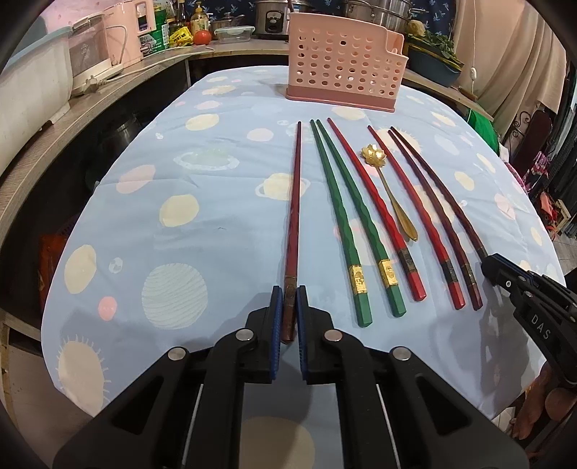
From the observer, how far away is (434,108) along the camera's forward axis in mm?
372

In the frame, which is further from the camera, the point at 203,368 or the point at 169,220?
the point at 169,220

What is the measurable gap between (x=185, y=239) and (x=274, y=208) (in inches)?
2.78

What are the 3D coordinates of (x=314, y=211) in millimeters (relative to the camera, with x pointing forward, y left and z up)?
(168, -19, 17)

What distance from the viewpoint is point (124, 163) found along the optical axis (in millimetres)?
201

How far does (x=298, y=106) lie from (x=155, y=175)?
215mm

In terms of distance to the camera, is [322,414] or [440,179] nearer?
[322,414]

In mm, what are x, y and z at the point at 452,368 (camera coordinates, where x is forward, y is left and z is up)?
(98, -111, -91)

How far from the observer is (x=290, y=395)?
0.10m

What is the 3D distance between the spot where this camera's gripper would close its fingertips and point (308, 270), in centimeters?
1.9

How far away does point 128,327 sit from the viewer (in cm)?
10.7

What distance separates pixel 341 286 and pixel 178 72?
700 mm

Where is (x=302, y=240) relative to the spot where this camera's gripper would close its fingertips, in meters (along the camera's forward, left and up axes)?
(0.022, -0.010, 0.030)

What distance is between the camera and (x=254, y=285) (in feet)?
0.43

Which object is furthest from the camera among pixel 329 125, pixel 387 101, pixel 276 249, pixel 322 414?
pixel 387 101

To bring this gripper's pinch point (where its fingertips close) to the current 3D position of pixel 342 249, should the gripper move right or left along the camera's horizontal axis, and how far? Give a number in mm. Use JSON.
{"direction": "right", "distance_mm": 37}

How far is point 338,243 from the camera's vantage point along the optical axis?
15.2cm

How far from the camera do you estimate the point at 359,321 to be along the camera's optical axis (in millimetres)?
120

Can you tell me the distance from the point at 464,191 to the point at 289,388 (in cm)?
26.8

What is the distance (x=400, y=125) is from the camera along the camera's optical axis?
27.1 cm

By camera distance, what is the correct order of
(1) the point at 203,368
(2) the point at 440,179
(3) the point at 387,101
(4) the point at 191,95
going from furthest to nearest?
(4) the point at 191,95, (3) the point at 387,101, (2) the point at 440,179, (1) the point at 203,368

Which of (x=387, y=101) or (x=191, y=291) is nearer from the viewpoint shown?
(x=191, y=291)

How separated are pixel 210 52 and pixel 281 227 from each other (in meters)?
0.63

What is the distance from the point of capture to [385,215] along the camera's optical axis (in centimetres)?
16.5

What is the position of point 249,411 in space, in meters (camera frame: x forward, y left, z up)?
(0.089, 0.021, -0.094)

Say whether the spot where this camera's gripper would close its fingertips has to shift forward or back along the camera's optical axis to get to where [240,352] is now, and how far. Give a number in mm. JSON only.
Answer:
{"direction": "back", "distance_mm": 64}

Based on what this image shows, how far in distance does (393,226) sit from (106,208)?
0.852ft
